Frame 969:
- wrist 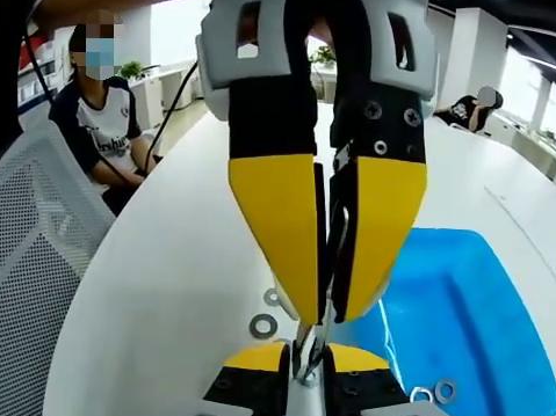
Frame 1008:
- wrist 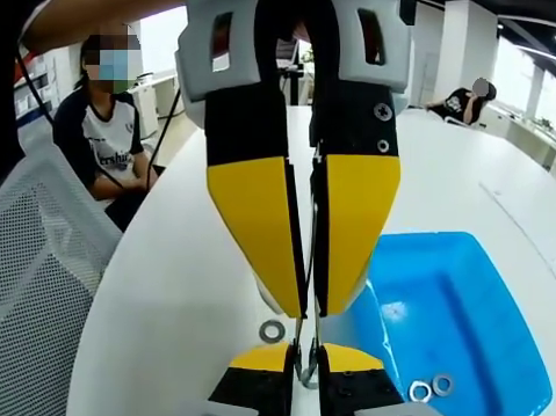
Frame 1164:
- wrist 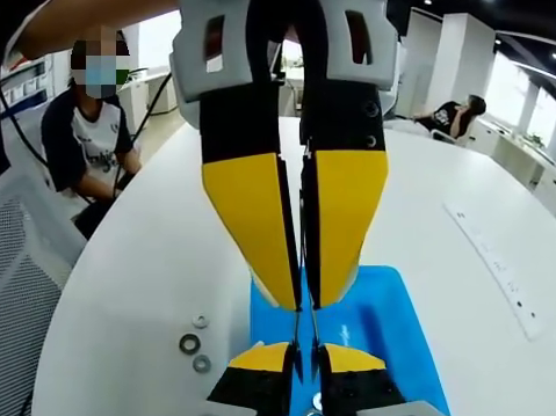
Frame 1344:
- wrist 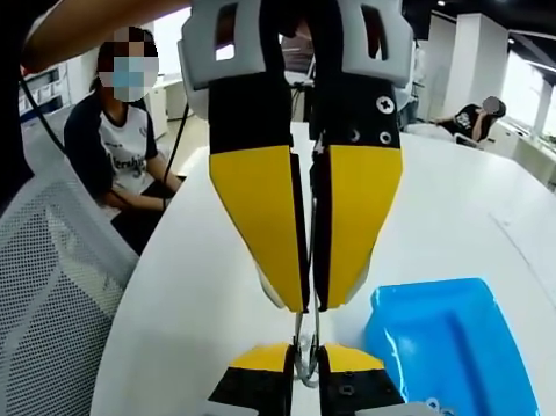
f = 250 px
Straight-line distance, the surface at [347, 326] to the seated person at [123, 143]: 81.8 cm.
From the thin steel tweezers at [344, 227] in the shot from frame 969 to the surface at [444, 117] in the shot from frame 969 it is 246.2 cm.
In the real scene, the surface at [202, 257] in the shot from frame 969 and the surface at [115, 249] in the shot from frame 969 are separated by 10.3 cm, point to point.
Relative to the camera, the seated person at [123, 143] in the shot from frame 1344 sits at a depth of 67.6 cm.
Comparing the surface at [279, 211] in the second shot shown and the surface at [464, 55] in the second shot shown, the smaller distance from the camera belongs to the surface at [279, 211] in the second shot shown.
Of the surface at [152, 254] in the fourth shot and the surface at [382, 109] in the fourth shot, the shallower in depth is the surface at [382, 109] in the fourth shot.
